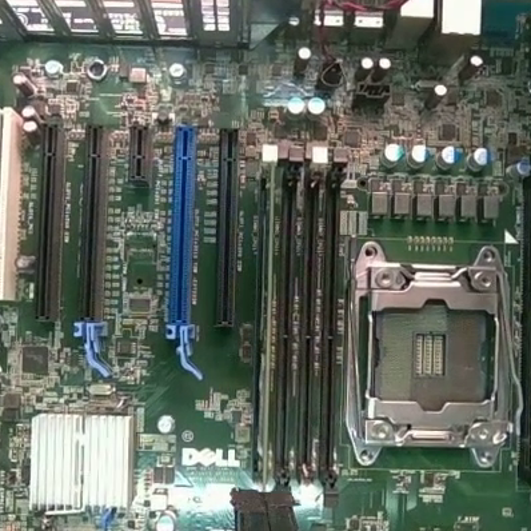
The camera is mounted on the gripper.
Q: Turning the photo upside down by flipping it top to bottom, on which side would the finned aluminium heatsink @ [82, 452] appear, left or right?
A: left
Q: Would pushing the finned aluminium heatsink to the left, as seen from the camera, move it toward the CPU socket?
A: no
Q: To put the CPU socket dead centre, is aiming the camera a bit more to the right the correct fix?
A: yes
